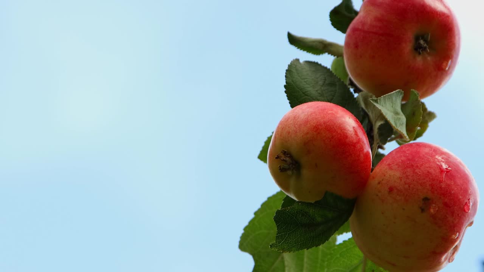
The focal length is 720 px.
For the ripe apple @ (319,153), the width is 6.2 cm.
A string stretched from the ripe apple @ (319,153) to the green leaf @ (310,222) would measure 4.5 cm.
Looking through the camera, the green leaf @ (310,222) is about 44.2 cm away.
